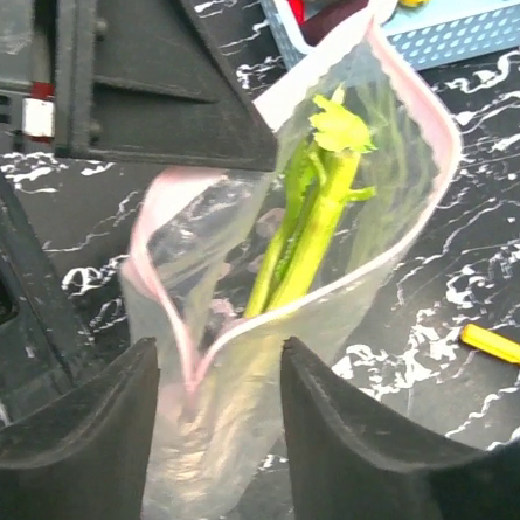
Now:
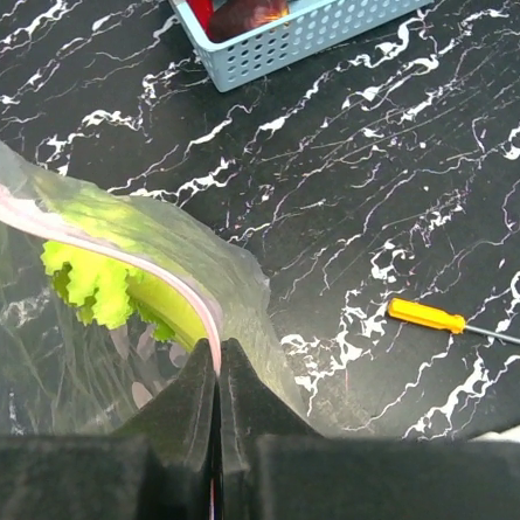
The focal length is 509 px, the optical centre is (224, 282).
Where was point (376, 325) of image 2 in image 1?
[447, 348]
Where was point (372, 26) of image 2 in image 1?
[476, 54]
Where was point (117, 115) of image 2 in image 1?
hidden
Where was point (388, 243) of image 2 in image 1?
[467, 268]
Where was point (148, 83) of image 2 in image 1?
[243, 73]
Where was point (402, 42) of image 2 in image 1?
[501, 73]
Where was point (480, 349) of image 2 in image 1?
out of view
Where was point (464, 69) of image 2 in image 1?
out of view
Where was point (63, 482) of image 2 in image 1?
on the gripper
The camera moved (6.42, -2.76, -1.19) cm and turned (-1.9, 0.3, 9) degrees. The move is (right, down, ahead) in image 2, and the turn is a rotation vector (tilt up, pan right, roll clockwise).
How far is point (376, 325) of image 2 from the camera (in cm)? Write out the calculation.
In image 1: (447, 348)
Lens distortion: small
With the camera's turn undone = (447, 348) rotated by (1.9, -0.3, -9) degrees = (449, 296)
Shift in x = 449 - 376 = 73 px
Pixels from centre = 449 - 224 = 225 px
Depth = (focal length * move right - pixels from centre * move ahead) / shift = (509 * 6.42 - 225 * (-1.19)) / 73 = (3267.78 - (-267.75)) / 73 = 3535.53 / 73 = 48.4 cm
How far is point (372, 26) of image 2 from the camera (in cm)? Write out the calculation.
In image 1: (476, 54)
Lens distortion: small
With the camera's turn undone = (476, 54) rotated by (1.9, -0.3, -9) degrees = (436, -3)
Shift in x = 436 - 372 = 64 px
Pixels from centre = 436 - 224 = 212 px
Depth = (focal length * move right - pixels from centre * move ahead) / shift = (509 * 6.42 - 212 * (-1.19)) / 64 = (3267.78 - (-252.28)) / 64 = 3520.06 / 64 = 55.0 cm
